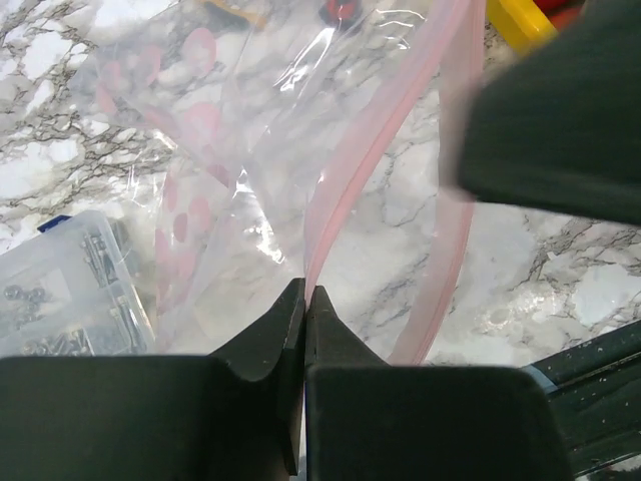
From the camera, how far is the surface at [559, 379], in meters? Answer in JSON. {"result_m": 0.314}
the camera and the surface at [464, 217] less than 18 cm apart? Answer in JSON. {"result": false}
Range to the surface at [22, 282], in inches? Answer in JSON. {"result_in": 14.8}
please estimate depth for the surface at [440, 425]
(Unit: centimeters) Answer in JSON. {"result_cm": 3.0}
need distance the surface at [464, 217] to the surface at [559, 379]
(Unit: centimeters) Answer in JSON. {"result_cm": 15.1}
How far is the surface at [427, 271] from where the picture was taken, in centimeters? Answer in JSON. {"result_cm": 33.0}
